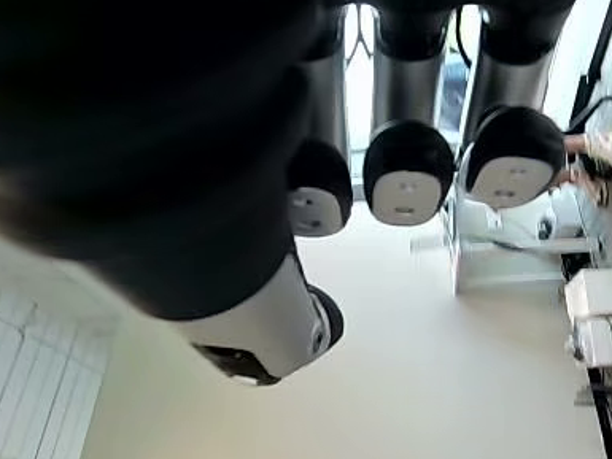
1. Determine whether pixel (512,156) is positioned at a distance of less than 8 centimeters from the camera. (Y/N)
N
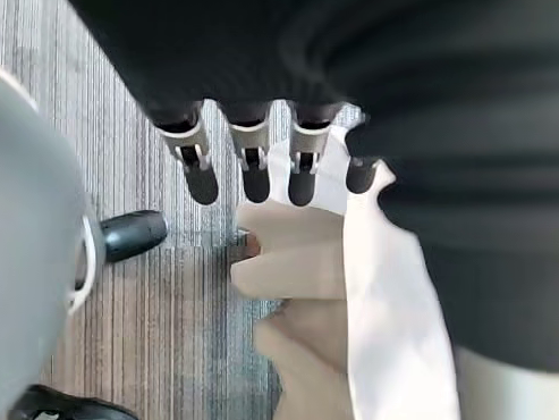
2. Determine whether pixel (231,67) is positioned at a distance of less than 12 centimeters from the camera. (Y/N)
Y
